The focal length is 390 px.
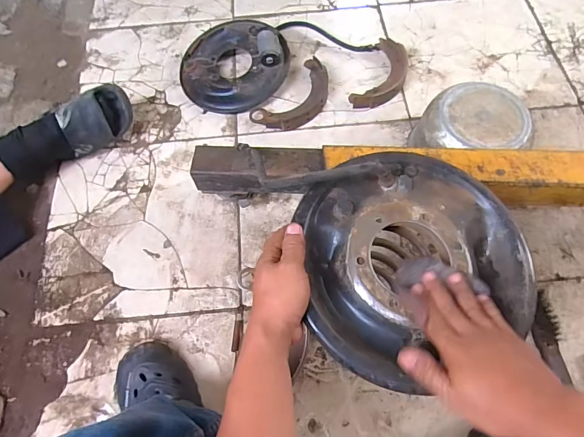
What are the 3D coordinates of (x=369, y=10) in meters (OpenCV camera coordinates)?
(0.208, -0.564, 1.053)

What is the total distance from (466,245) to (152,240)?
23.19 inches

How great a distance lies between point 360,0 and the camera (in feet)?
3.493

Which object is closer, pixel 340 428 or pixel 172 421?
pixel 172 421

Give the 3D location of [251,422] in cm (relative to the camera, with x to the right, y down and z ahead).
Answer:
(-3.1, 15.4, 29.4)

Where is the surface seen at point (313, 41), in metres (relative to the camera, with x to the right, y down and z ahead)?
(0.056, -0.456, 0.999)

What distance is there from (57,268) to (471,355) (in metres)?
0.758

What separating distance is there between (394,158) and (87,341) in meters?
0.628

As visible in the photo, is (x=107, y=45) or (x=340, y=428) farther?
(x=107, y=45)

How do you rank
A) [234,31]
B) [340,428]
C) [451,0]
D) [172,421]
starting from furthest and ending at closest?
[451,0], [234,31], [340,428], [172,421]

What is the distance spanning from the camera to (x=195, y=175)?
68.1cm

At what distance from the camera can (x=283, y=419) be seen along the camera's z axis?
306mm

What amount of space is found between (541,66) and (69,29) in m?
1.207

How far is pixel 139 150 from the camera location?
2.912ft

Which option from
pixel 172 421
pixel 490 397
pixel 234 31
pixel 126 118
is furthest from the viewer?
pixel 234 31

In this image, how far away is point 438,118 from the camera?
742mm

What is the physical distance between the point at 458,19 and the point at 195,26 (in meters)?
0.690

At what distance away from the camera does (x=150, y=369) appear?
2.069ft

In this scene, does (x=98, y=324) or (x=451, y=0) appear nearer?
(x=98, y=324)

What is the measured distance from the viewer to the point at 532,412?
294 mm

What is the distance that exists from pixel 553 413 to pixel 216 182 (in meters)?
0.557

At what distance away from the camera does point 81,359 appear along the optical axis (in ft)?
2.296

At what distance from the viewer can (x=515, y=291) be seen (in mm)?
423
